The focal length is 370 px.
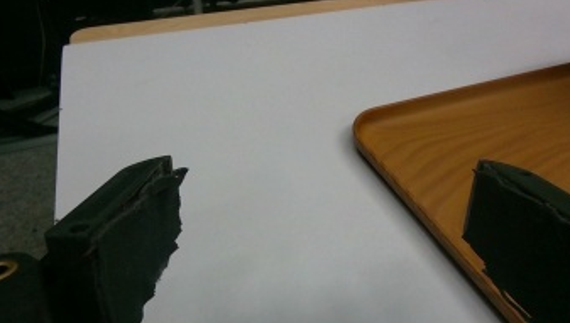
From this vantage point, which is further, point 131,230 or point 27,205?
point 27,205

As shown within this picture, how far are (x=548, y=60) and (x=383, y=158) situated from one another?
27.7 cm

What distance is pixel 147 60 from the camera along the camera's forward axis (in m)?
0.372

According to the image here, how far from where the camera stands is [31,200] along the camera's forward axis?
983 millimetres

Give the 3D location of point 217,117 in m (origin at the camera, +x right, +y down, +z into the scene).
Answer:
(-0.055, -0.036, 0.300)

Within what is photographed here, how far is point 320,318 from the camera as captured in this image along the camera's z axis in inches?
6.94

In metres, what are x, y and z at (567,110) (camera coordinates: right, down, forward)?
(0.247, -0.044, 0.316)

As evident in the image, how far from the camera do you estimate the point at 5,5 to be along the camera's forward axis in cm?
116.4

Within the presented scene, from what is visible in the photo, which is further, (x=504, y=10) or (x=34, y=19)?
(x=34, y=19)

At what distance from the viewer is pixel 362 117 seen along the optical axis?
284 mm

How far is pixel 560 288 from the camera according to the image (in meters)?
0.070

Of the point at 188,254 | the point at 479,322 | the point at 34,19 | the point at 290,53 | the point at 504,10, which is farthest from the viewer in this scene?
the point at 34,19

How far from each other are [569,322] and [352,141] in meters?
0.218

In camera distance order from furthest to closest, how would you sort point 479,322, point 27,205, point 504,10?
point 27,205 > point 504,10 > point 479,322

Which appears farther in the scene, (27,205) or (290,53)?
(27,205)

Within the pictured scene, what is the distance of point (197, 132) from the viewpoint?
284 mm

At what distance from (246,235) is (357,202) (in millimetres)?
74

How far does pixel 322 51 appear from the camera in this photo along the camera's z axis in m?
0.397

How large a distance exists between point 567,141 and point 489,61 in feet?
0.454

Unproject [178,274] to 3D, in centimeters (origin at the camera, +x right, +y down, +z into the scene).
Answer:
(-5.6, 6.0, 19.2)

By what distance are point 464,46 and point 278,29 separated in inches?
8.44

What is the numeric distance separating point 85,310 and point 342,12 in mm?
487

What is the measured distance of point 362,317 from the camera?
6.98 inches
